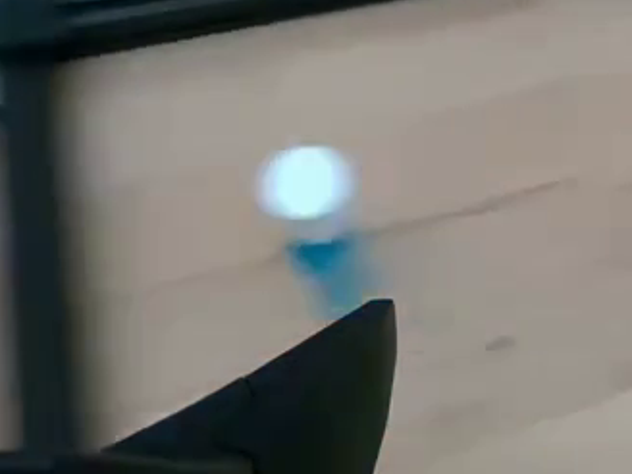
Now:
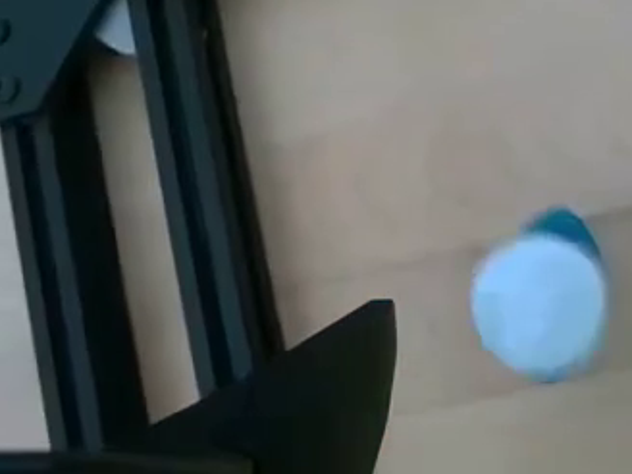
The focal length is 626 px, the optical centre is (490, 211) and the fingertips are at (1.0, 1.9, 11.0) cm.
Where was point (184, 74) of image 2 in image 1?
[27, 129]
